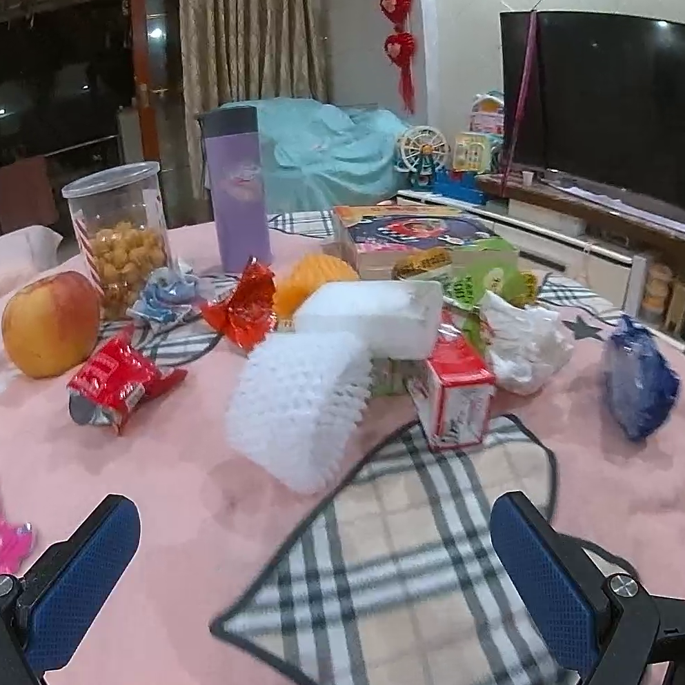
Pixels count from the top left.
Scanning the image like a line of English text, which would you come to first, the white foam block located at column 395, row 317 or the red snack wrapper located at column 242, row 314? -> the red snack wrapper
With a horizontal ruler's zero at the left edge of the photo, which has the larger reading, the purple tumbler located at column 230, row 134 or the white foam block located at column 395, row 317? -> the white foam block
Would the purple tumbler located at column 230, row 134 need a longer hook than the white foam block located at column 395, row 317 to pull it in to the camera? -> yes
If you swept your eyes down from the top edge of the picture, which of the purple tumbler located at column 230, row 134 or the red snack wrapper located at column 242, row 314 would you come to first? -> the purple tumbler
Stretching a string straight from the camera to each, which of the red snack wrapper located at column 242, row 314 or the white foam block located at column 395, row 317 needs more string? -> the red snack wrapper
